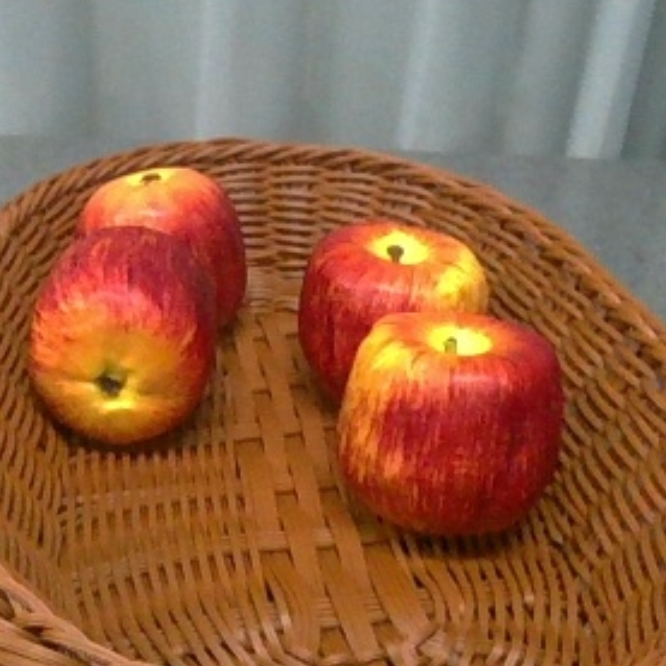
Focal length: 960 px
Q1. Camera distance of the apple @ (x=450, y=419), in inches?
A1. Approximately 10.6 inches

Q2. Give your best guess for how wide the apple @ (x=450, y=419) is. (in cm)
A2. Approximately 6.4 centimeters

